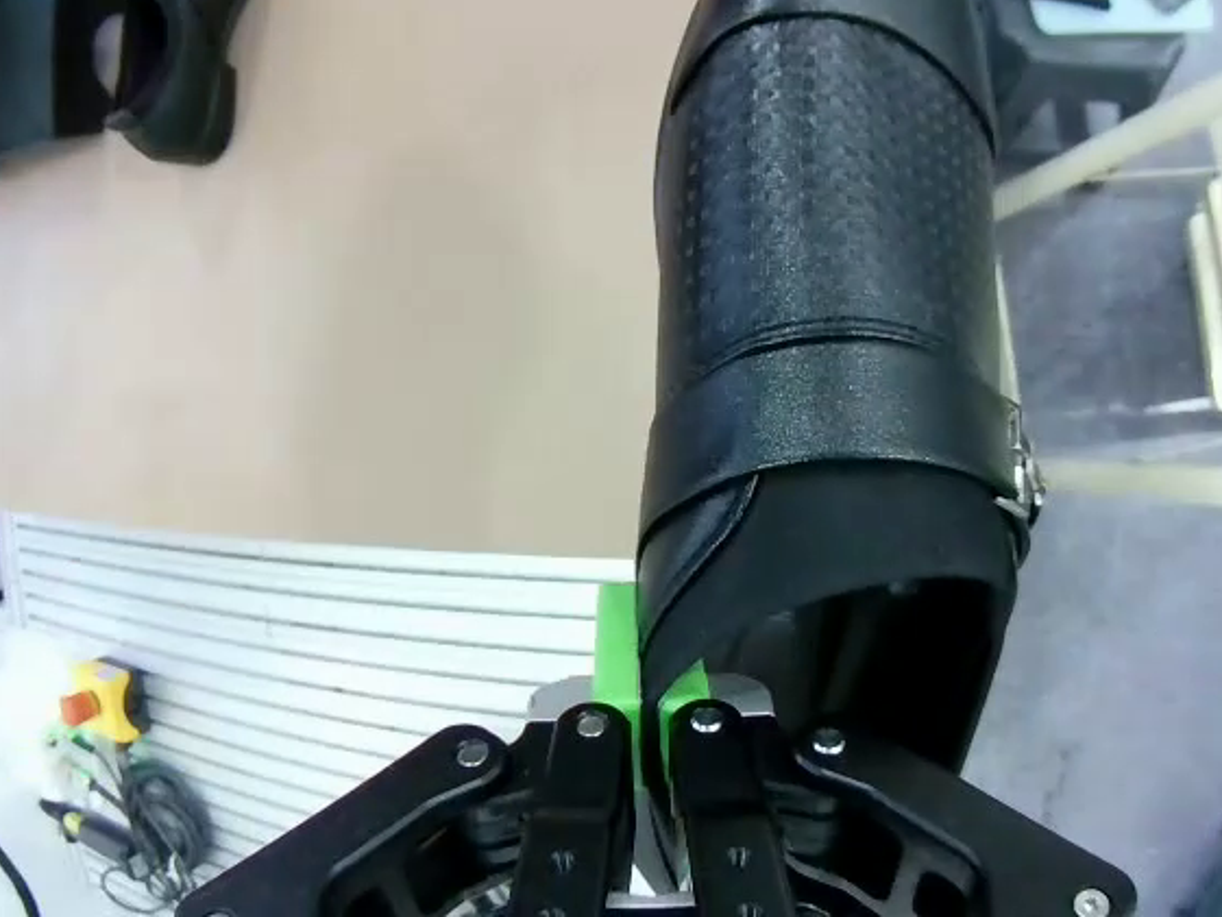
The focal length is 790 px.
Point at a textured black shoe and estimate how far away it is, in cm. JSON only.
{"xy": [835, 545], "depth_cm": 10.8}
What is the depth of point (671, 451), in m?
0.127
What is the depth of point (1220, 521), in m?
1.123
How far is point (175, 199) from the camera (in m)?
0.535
